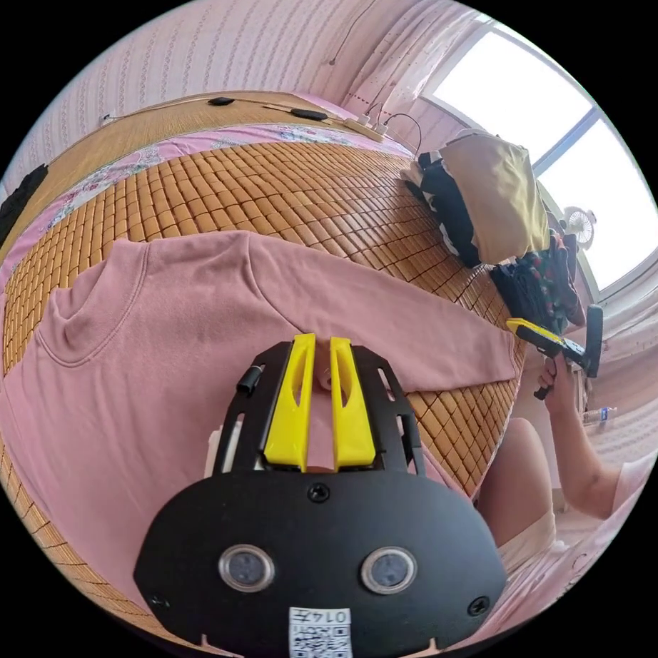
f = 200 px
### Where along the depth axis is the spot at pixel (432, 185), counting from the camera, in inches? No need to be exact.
around 16 inches

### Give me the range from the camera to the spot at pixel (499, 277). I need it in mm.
around 523 millimeters

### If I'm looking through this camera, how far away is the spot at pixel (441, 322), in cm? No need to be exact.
around 32 centimeters

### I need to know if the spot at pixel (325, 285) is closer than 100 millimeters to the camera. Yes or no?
no

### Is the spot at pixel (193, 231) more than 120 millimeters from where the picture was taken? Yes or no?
yes

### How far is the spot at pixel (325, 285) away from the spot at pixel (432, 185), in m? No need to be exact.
around 0.46 meters

